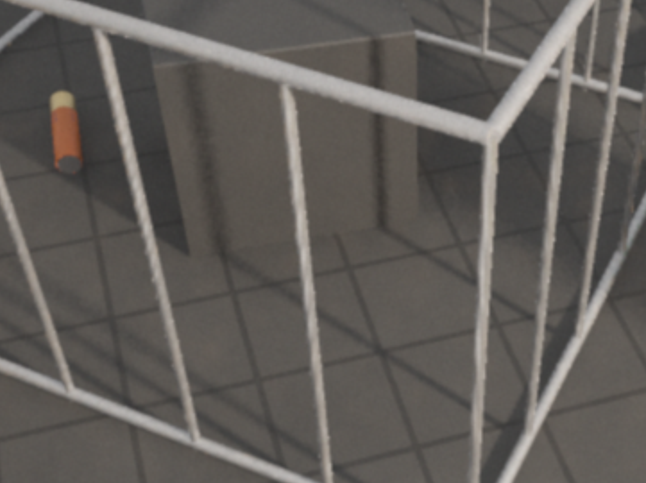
Question: Need the farther of the battery @ (x=65, y=133) and the box @ (x=297, y=18) from the camera. Tell me briefly.
Answer: The battery, by depth.

Question: I'd like the distance from the camera to point (x=147, y=170). Tell me briefly.
Answer: Close to 53 cm.

Question: In this picture, how far from the camera is point (x=587, y=90)? Tell me briefly.
Answer: Somewhere near 55 cm.

